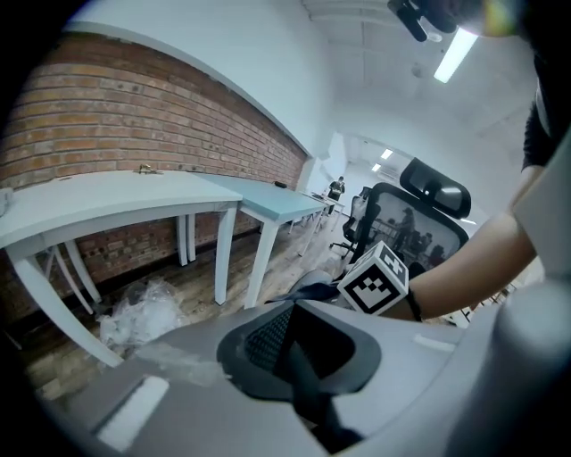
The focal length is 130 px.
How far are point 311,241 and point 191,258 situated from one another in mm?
1872

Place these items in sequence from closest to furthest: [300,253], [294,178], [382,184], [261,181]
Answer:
[382,184]
[261,181]
[300,253]
[294,178]

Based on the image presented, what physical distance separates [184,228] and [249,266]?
26.83 inches

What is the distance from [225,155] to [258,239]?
3.713ft

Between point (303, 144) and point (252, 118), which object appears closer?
point (252, 118)

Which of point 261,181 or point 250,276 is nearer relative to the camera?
point 250,276

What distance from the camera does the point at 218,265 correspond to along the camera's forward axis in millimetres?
685

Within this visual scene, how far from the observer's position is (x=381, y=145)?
6.077 feet

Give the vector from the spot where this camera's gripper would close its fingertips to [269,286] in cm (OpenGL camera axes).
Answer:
(-19.8, -40.4, -103.0)

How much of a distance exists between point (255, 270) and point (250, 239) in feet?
3.733

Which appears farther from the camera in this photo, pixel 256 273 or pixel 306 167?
pixel 306 167

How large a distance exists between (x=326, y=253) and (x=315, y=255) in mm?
326

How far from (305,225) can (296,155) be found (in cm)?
156.6

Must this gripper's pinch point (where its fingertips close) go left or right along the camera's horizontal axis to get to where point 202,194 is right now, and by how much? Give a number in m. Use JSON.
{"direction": "left", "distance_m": 0.314}

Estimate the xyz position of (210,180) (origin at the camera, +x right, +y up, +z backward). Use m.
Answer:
(-0.463, 0.312, -0.670)

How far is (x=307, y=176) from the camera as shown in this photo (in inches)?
95.99

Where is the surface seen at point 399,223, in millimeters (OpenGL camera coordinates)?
(428, 47, -451)

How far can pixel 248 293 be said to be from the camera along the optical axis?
763 millimetres

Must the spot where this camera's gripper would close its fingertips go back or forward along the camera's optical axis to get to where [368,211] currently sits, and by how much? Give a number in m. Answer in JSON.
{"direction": "forward", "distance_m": 0.388}

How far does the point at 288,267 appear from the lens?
4.930 feet

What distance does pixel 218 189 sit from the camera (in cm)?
52.7

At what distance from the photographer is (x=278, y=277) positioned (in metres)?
1.295

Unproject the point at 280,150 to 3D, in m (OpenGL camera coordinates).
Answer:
(-0.142, 1.115, -1.590)

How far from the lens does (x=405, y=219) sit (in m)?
0.443

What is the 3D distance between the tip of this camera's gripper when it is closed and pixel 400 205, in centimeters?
57.5

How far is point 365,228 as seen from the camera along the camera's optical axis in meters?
0.501

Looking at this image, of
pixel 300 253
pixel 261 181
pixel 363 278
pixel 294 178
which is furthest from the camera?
pixel 294 178
